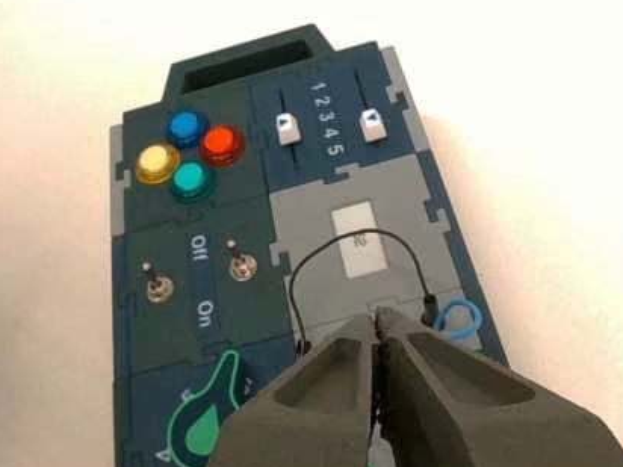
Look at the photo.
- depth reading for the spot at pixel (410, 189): 40.1 cm
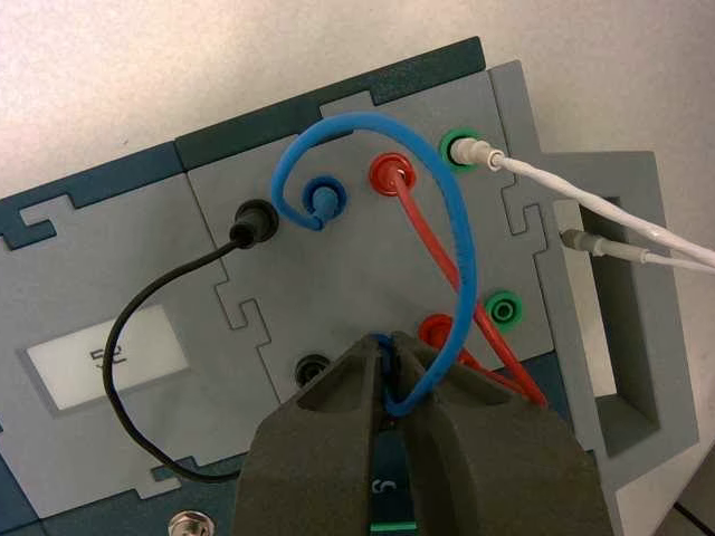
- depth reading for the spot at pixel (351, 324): 16.6 cm
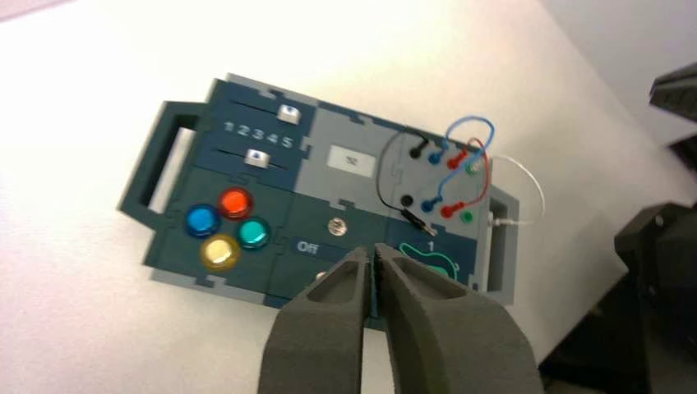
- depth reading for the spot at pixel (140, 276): 38.3 cm
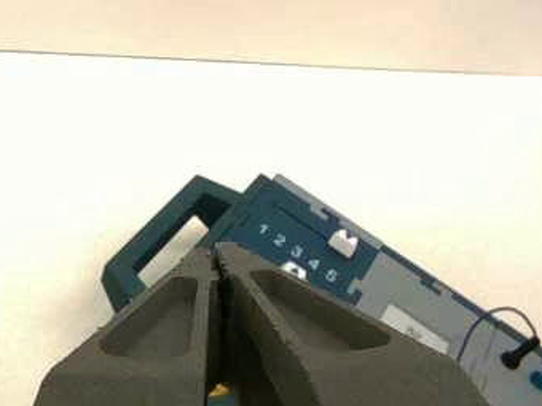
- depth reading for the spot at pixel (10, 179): 57.7 cm
